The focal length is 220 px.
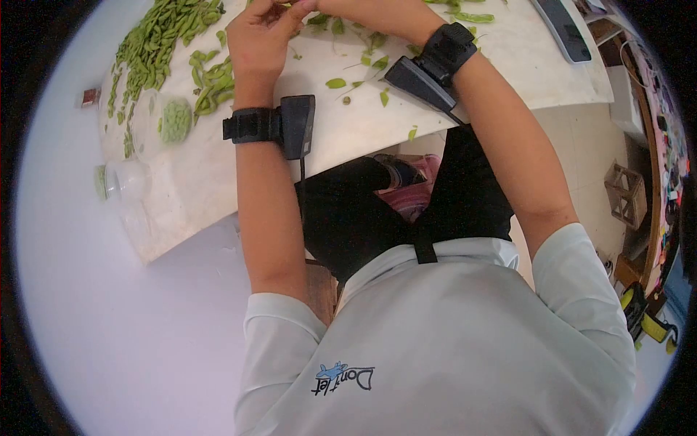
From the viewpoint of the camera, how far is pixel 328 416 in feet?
0.483

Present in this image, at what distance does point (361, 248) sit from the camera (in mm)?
462

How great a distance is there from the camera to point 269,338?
0.206 meters

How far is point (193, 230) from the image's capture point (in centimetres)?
33.8

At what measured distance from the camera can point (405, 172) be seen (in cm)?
65.0

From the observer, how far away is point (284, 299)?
24.3 centimetres

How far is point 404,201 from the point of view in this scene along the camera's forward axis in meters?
0.535

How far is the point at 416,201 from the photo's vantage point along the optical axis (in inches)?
21.06

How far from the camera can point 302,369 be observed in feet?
0.633
